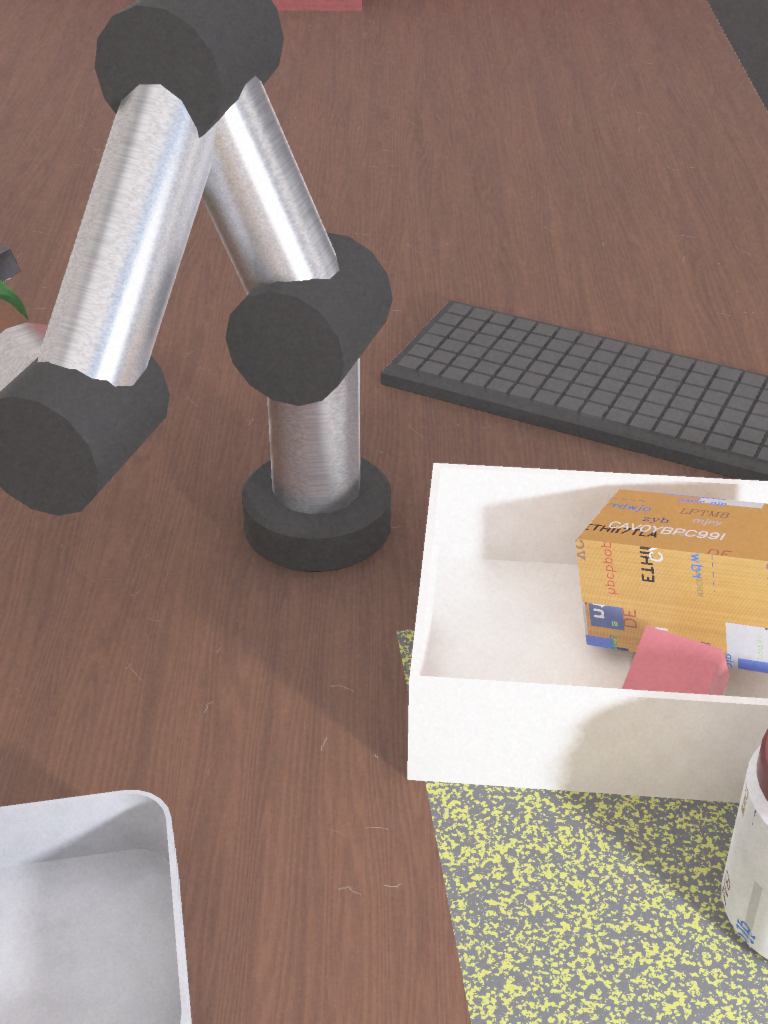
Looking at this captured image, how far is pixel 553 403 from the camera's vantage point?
106.6 centimetres

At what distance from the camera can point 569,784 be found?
2.560 feet

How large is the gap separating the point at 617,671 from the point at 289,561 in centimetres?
22.4

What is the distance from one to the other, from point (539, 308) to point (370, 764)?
54.3cm

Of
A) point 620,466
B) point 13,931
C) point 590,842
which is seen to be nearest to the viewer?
point 13,931

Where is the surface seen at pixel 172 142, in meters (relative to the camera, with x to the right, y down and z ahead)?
(-0.115, -0.200, 0.770)

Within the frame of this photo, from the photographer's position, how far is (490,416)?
1.083 meters

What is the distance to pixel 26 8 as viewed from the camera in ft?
6.075

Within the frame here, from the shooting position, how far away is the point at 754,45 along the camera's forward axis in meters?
3.049

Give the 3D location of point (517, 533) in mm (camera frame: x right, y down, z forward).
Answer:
(87, 14, 925)

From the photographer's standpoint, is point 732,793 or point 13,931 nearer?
point 13,931

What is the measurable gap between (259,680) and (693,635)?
25.7 cm

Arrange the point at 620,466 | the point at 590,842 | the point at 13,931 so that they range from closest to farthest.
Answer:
the point at 13,931
the point at 590,842
the point at 620,466

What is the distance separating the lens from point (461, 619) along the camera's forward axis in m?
0.893

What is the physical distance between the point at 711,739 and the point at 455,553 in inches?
9.68

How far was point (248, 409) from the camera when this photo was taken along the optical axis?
3.576 ft

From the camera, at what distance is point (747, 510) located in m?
0.832

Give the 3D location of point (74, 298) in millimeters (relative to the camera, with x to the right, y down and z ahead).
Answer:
(-168, -116, 772)

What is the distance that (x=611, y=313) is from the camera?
47.67 inches

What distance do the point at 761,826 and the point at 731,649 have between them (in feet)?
0.564

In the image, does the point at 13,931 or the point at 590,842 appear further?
the point at 590,842

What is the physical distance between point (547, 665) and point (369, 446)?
10.30 inches
